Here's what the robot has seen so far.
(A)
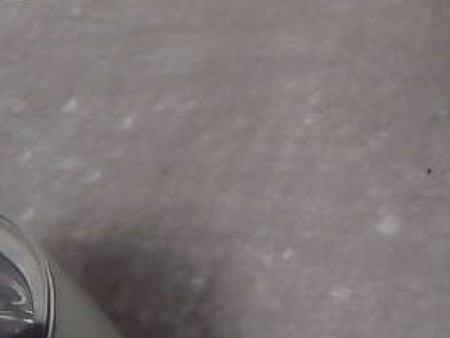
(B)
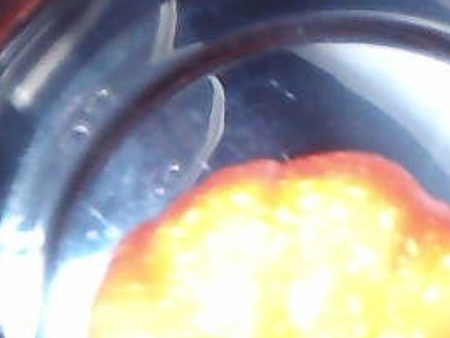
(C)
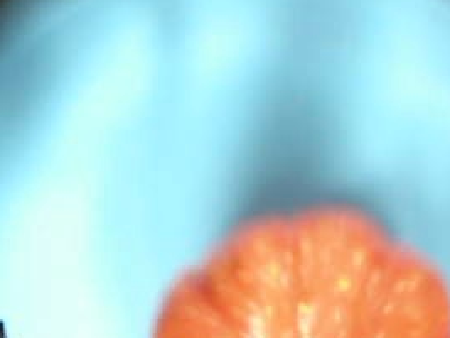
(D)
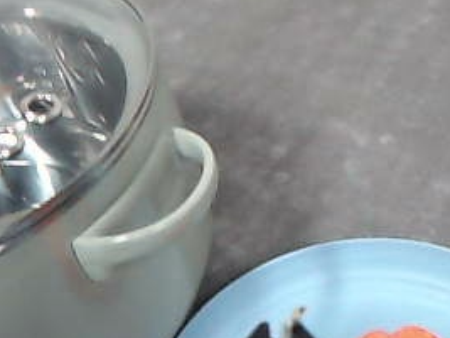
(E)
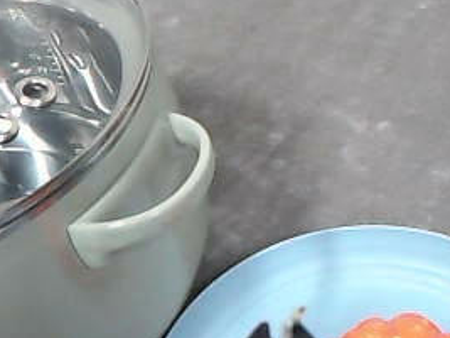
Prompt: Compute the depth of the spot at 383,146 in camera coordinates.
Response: 0.464 m.

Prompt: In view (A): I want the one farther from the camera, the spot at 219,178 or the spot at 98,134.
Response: The spot at 98,134.

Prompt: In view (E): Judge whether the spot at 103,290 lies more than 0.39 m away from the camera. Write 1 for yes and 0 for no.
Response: 0

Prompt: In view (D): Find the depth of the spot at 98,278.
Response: 0.298 m.

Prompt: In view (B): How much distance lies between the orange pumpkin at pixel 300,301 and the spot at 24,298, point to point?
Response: 0.068 m.

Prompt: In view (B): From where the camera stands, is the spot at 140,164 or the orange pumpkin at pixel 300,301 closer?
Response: The orange pumpkin at pixel 300,301.

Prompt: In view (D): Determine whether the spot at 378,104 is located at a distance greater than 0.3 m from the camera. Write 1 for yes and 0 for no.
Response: 1

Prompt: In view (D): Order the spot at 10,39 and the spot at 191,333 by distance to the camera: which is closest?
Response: The spot at 191,333.

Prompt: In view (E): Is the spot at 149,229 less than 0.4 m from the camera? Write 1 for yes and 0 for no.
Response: 1

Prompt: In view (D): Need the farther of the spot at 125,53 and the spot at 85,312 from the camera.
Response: The spot at 125,53.

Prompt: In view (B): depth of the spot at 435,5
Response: 0.149 m.

